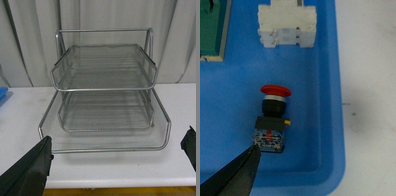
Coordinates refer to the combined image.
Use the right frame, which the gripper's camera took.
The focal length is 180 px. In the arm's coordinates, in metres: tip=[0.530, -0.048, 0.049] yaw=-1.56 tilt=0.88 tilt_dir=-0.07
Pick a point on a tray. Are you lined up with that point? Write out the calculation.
Tray: at (338, 111)
Going straight down, the gripper lands at: (308, 160)
Offset right in the picture ≈ 0.032 m
Offset up in the picture ≈ 0.056 m
Picture right, in the arm's axes = (cos(yaw), sin(yaw)) = (cos(-1.56), sin(-1.56)) = (0.011, -1.000)
Picture up, in the arm's axes = (-sin(yaw), cos(yaw)) = (1.000, 0.011)
Move = offset right * picture right + offset up * picture up = 0.032 * (0.011, -1.000) + 0.056 * (1.000, 0.011) = (0.056, -0.031) m
Target = tip + move = (0.530, -0.048) + (0.056, -0.031) = (0.586, -0.079) m
Distance to move = sqrt(0.056^2 + (-0.031)^2) = 0.064 m
Lined up (within 0.02 m)? 0.064 >= 0.02, so no
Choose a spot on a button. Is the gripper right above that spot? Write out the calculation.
Button: at (272, 120)
Going straight down, the gripper lands at: (308, 160)
Offset right in the picture ≈ -0.044 m
Offset up in the picture ≈ 0.039 m
Picture right, in the arm's axes = (cos(yaw), sin(yaw)) = (cos(-1.56), sin(-1.56)) = (0.011, -1.000)
Picture up, in the arm's axes = (-sin(yaw), cos(yaw)) = (1.000, 0.011)
Move = offset right * picture right + offset up * picture up = -0.044 * (0.011, -1.000) + 0.039 * (1.000, 0.011) = (0.039, 0.044) m
Target = tip + move = (0.530, -0.048) + (0.039, 0.044) = (0.569, -0.004) m
Distance to move = sqrt(0.039^2 + 0.044^2) = 0.059 m
Lined up (within 0.02 m)? 0.059 >= 0.02, so no
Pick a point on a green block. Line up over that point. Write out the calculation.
Green block: at (202, 31)
Going straight down, the gripper lands at: (308, 160)
Offset right in the picture ≈ -0.139 m
Offset up in the picture ≈ 0.150 m
Picture right, in the arm's axes = (cos(yaw), sin(yaw)) = (cos(-1.56), sin(-1.56)) = (0.011, -1.000)
Picture up, in the arm's axes = (-sin(yaw), cos(yaw)) = (1.000, 0.011)
Move = offset right * picture right + offset up * picture up = -0.139 * (0.011, -1.000) + 0.150 * (1.000, 0.011) = (0.148, 0.141) m
Target = tip + move = (0.530, -0.048) + (0.148, 0.141) = (0.678, 0.093) m
Distance to move = sqrt(0.148^2 + 0.141^2) = 0.204 m
Already lined up (within 0.02 m)? 0.204 >= 0.02, so no
